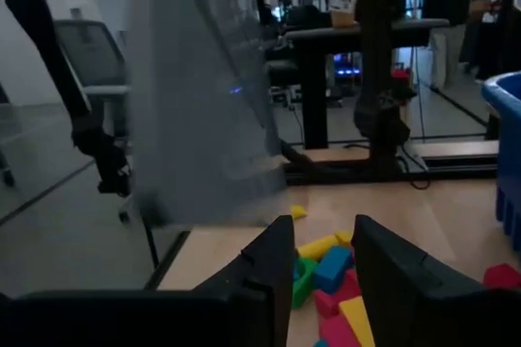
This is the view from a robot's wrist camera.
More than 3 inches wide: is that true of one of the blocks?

No.

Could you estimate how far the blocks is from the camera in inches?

Around 15 inches.

